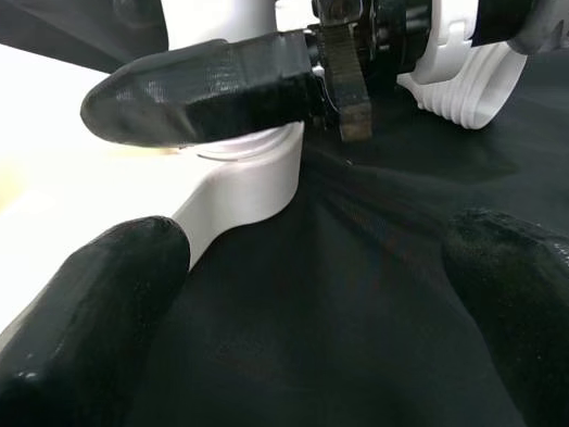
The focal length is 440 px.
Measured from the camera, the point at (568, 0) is 11.1 centimeters away.
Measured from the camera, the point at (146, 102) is 11.6 centimeters away.
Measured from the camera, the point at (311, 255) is 17.9 centimeters away.
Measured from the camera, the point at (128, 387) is 7.0 centimeters away.
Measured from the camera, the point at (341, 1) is 10.5 centimeters away.
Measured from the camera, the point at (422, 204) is 19.6 centimeters away.
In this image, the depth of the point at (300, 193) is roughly 20.4 centimeters.
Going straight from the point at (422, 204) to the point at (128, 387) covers 15.6 centimeters.
